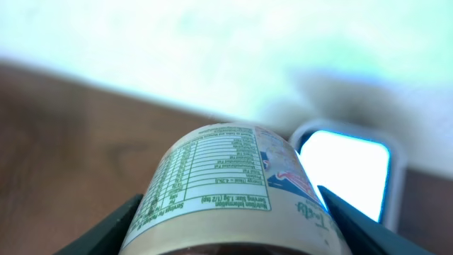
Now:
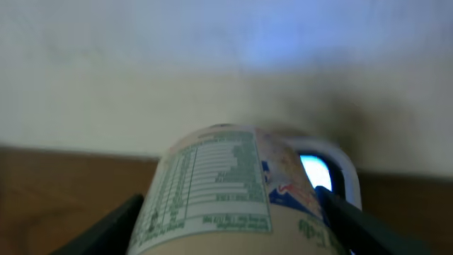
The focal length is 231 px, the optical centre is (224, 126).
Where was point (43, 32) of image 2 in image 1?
[189, 15]
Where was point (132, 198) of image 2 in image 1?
on the gripper
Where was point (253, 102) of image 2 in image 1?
[334, 99]
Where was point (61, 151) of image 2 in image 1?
[144, 99]
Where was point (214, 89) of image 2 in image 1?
[307, 84]
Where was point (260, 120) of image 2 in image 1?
[332, 112]
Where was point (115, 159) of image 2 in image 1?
[193, 115]
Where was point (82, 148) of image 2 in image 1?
[164, 100]
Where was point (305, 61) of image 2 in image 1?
[388, 81]
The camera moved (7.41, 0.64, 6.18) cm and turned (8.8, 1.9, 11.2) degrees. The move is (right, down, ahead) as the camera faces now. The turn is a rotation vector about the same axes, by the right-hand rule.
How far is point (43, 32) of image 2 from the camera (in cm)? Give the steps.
In image 1: (189, 15)
Lens distortion: small
With the camera's turn undone = (189, 15) rotated by (-8.8, -1.9, -11.2) degrees = (167, 64)
Shift in x = 167 − 43 = 124 px
Pixels from centre = 167 − 224 = -57 px
Depth = (focal length × move right − pixels from centre × move ahead) / shift = (231 × 7.41 − (-57) × 6.18) / 124 = (1711.71 − (-352.26)) / 124 = 2063.97 / 124 = 16.6 cm
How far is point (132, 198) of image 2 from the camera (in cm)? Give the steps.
In image 1: it moves with the camera, so can't triangulate
Depth ≈ 8.5 cm
